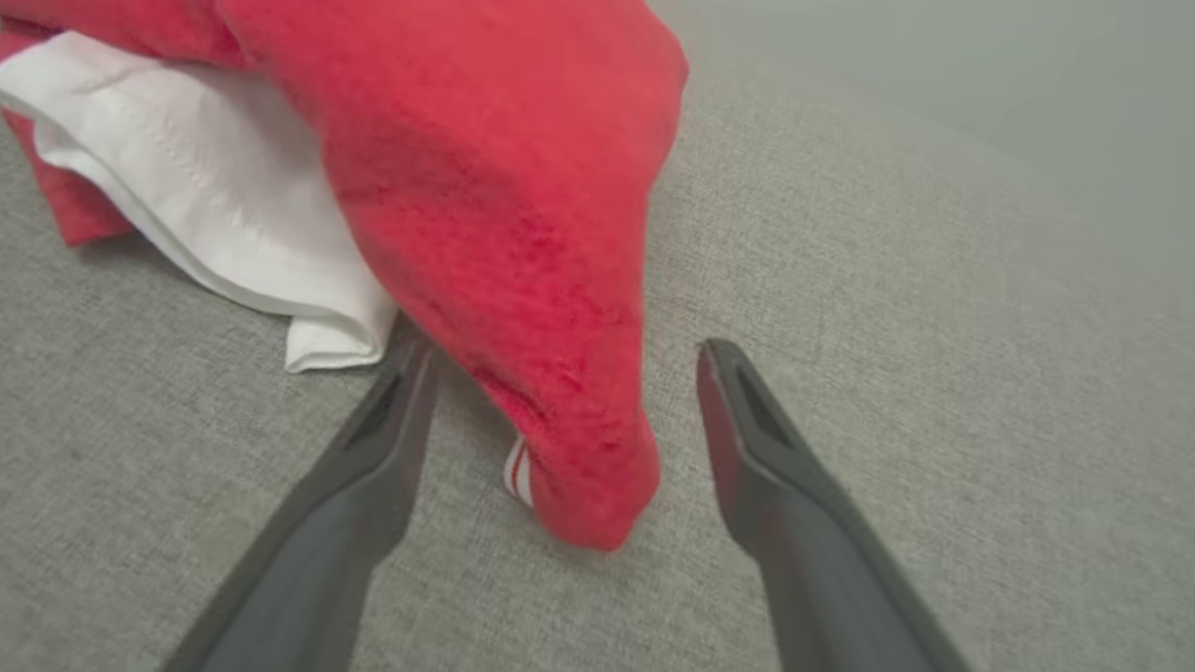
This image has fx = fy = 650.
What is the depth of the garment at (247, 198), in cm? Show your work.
Real size ≈ 8.7 cm
Opposite edges: (57, 36), (392, 322)
Size in pixels = √((392 - 57)² + (322 - 36)²) = 440 px
Depth = focal length × real size / size in pixels = 650 × 8.7 / 440 = 12.9 cm
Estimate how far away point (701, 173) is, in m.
0.208
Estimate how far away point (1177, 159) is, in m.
0.489
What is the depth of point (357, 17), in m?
0.100
